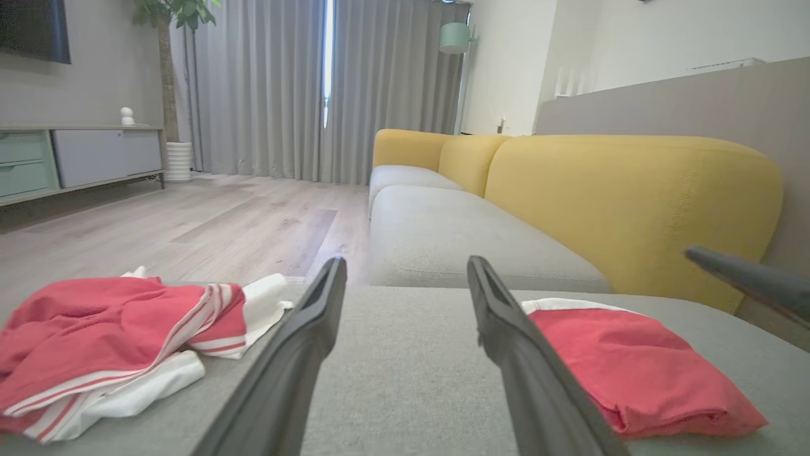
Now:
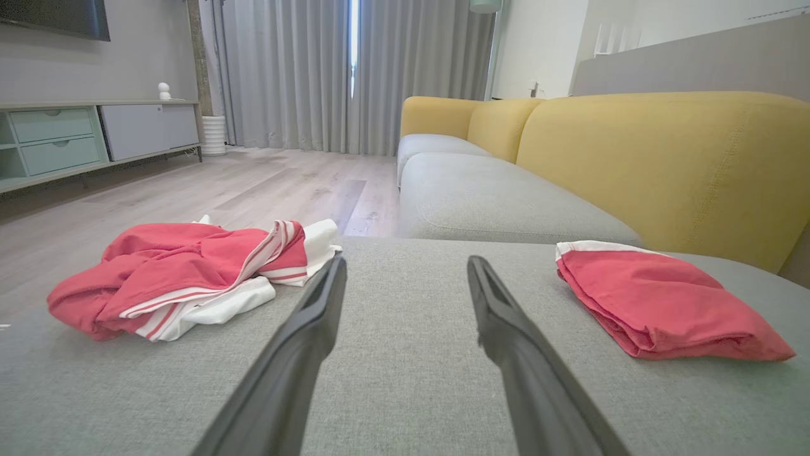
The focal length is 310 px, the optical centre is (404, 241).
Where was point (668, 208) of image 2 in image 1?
[630, 248]
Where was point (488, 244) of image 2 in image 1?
[455, 292]
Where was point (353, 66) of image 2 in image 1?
[326, 97]
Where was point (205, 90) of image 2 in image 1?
[171, 115]
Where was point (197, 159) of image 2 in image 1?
[159, 186]
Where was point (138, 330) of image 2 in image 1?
[27, 430]
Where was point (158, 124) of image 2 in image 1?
[117, 150]
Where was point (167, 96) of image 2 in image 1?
[129, 121]
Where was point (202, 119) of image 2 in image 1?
[167, 145]
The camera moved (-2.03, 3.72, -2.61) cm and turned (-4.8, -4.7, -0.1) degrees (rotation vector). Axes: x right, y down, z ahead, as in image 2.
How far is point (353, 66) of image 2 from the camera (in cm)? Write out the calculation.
Match in image 1: (326, 97)
Lens distortion: small
Without the rotation = (326, 97) rotated by (4.8, 4.7, 0.1) degrees = (350, 67)
Disparity in x = 350 - 353 = -3 px, too small to triangulate
Estimated depth ≈ 338.7 cm
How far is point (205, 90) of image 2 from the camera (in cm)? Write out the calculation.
Match in image 1: (171, 115)
Lens distortion: small
Without the rotation = (171, 115) rotated by (4.8, 4.7, 0.1) degrees = (201, 91)
Disparity in x = 201 - 205 = -4 px, too small to triangulate
Estimated depth ≈ 283.7 cm
